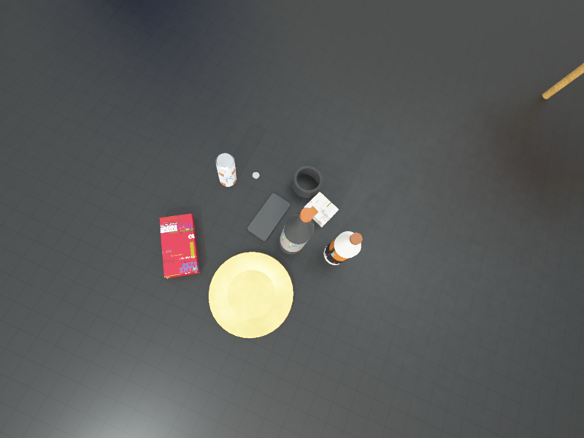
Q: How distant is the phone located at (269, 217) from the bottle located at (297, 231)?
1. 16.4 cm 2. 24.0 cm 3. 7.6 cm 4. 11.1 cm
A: 2
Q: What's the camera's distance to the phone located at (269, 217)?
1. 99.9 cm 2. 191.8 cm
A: 1
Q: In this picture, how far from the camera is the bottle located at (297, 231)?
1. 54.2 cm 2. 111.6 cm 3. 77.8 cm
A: 3
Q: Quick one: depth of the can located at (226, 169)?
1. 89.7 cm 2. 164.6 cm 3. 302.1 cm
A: 1
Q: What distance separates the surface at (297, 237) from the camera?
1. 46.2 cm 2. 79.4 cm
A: 2
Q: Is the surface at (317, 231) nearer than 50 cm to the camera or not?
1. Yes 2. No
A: 2
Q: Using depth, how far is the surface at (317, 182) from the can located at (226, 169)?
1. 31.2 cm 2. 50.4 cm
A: 1
